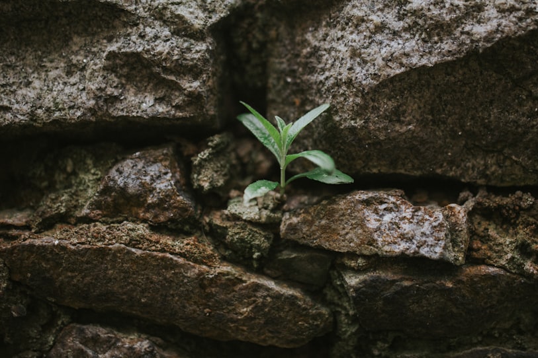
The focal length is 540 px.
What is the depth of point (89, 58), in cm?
41.6
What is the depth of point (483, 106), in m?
0.40
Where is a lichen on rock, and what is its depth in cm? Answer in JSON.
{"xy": [381, 227], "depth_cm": 39.7}
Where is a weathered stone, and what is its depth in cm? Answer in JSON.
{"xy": [164, 290], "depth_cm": 41.0}
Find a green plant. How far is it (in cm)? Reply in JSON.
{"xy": [281, 152], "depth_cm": 41.3}
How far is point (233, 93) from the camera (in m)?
0.48
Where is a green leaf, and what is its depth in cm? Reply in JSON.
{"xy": [324, 176], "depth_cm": 40.8}
